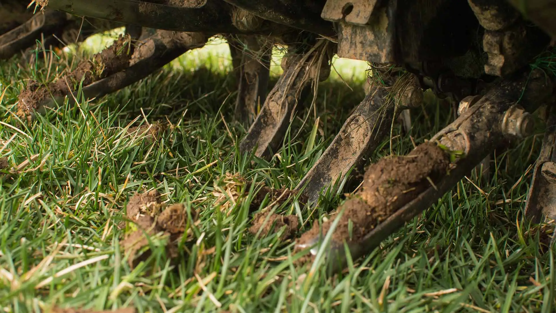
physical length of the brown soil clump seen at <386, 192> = 12 cm
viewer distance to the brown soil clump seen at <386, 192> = 60 cm
